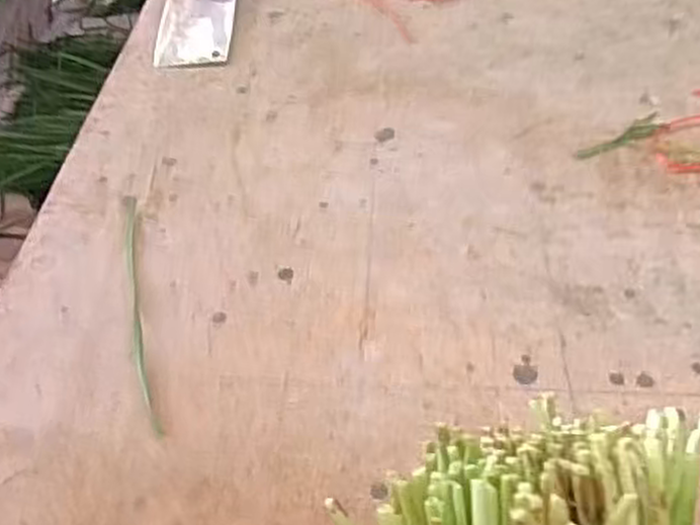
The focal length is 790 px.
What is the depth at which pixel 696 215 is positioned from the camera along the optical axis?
695 millimetres

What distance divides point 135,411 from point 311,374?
130 millimetres

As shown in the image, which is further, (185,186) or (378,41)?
(378,41)

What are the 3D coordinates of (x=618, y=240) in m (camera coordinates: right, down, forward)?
(0.224, -0.017, 0.680)

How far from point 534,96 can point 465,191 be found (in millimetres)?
176

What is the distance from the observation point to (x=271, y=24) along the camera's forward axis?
0.97 metres

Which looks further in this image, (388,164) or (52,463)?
(388,164)

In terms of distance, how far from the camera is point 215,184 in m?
0.75

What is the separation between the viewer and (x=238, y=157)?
780 millimetres

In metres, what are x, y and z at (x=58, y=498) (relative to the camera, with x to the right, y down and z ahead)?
(-0.192, 0.155, 0.499)

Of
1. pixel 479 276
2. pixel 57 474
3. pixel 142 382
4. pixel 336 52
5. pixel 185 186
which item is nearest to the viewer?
pixel 57 474

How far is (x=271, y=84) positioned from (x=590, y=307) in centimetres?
43.7

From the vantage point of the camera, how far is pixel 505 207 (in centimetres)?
71.4

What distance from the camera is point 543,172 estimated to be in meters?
0.75

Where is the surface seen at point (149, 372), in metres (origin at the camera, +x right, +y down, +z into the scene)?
(-0.150, 0.082, 0.578)

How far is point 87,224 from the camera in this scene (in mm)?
703

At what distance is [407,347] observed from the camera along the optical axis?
1.951 ft

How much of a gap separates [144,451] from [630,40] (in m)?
0.70

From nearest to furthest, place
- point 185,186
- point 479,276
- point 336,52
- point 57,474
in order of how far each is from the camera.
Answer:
point 57,474 < point 479,276 < point 185,186 < point 336,52

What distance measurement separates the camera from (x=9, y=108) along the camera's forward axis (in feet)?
4.72

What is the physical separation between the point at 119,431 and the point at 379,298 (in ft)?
0.74

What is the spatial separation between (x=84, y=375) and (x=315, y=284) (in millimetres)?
195
